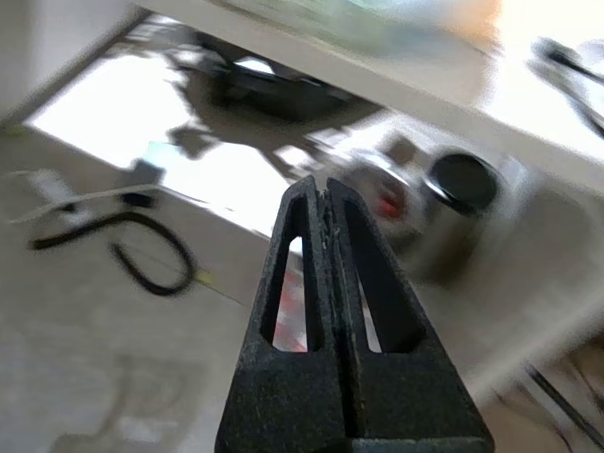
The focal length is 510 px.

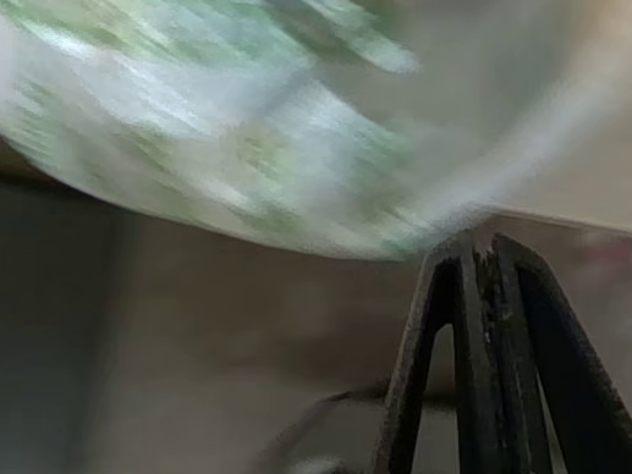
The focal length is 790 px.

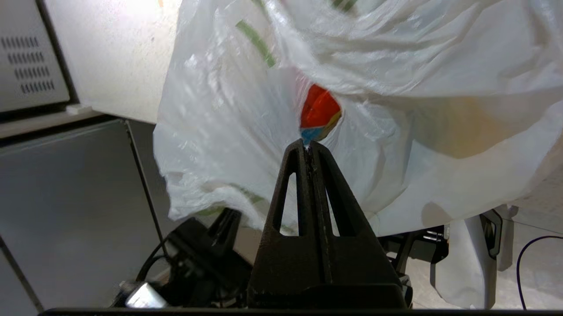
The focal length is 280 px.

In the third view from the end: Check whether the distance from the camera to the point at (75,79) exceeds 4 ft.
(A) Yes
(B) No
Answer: A
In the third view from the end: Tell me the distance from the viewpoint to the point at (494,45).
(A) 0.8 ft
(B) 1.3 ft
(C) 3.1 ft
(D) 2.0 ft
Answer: D
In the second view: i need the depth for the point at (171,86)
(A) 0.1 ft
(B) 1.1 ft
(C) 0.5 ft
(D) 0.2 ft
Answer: B
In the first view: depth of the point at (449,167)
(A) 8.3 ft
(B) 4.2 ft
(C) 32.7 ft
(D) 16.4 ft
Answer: B
